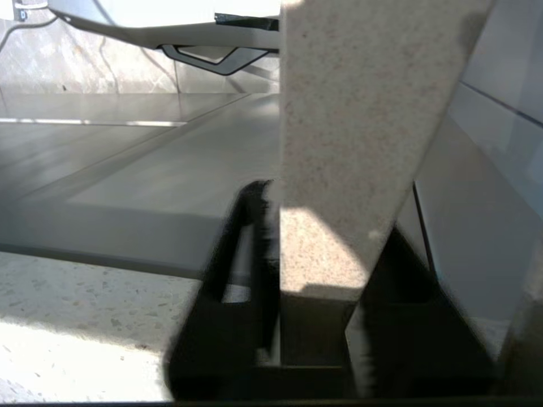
(1) If you measured from the camera, would the surface at 26,73 or the surface at 158,354 be closer?
Solution: surface at 158,354
(2) How far does the surface at 250,39 sit from the surface at 80,380? I need it in m.
Solution: 0.610
(3) Not the pixel distance, the real one: how far is the surface at 246,25 from the surface at 94,214? I need it in m.
Solution: 0.465
(4) Between the surface at 26,73 and the surface at 113,353, what's the distance? I need it in m.
Solution: 1.126
(5) The surface at 113,353 further away than the surface at 94,214?
Solution: no
(6) Now determine: the surface at 246,25 or the surface at 80,380, which is farther from the camera?
Solution: surface at 246,25
(7) Could you check if the surface at 250,39 is closer to the camera than 0.99m?
Solution: yes
